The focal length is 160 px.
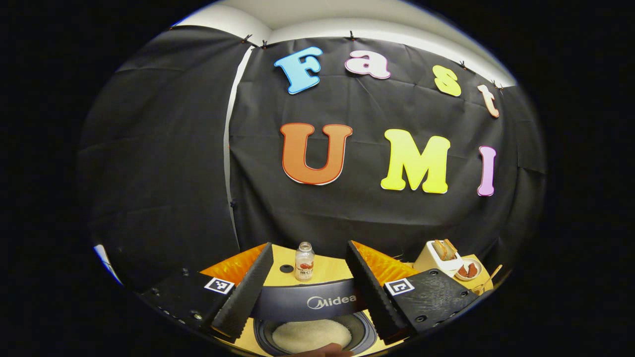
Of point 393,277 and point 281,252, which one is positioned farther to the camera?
point 281,252

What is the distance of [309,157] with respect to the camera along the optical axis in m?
0.637

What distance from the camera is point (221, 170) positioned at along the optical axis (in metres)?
0.669

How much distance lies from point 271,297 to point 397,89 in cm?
81.1

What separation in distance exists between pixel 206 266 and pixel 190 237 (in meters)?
0.237

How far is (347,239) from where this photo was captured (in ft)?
2.176

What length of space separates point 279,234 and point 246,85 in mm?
892

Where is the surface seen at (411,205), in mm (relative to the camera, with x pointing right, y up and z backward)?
(399, -114, -587)

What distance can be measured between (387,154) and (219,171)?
0.761m

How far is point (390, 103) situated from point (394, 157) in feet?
0.893

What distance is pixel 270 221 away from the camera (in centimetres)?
72.4

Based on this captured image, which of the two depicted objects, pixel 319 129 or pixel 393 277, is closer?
pixel 393 277

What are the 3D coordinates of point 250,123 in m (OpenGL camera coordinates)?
(-0.317, 0.311, -0.649)

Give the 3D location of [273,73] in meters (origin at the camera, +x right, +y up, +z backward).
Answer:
(-0.224, 0.624, -0.603)

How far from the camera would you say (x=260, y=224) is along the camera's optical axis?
0.752 m

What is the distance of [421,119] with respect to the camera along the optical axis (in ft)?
1.715

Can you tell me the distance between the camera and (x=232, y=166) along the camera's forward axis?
69.6 cm

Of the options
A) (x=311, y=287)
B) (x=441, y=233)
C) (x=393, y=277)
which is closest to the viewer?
(x=393, y=277)

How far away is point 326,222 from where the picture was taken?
0.666 m

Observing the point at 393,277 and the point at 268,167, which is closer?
the point at 393,277

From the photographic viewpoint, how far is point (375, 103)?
56.0cm

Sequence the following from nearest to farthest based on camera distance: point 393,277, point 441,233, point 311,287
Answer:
point 393,277 < point 311,287 < point 441,233

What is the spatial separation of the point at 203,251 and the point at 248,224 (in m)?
0.331
